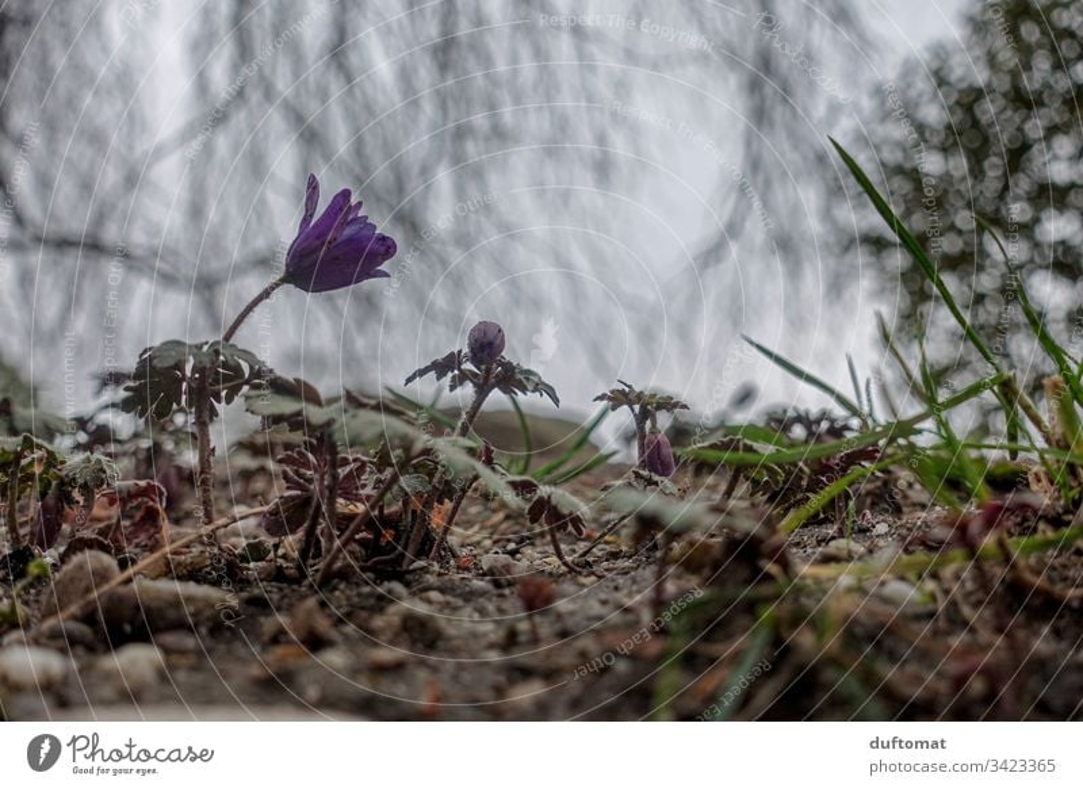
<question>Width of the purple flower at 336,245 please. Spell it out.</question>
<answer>Twenty-nine millimetres</answer>
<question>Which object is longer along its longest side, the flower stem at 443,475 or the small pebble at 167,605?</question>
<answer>The flower stem</answer>
